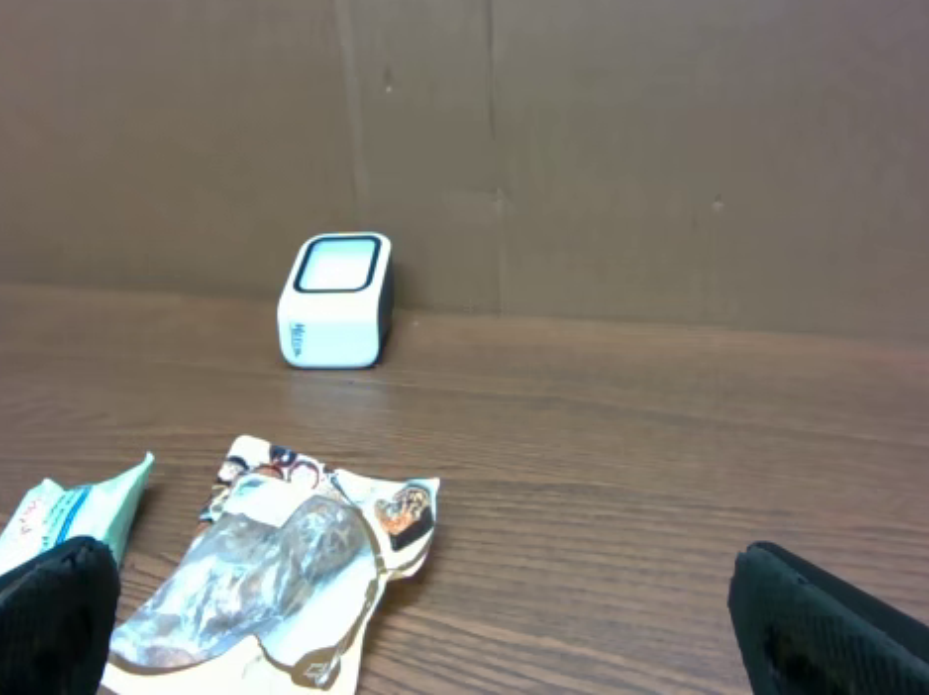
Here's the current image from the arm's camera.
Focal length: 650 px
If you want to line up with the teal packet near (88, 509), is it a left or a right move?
Left
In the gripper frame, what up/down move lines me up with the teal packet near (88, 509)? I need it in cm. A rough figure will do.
Down 17 centimetres
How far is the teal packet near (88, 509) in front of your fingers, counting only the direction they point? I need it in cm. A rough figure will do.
22 centimetres
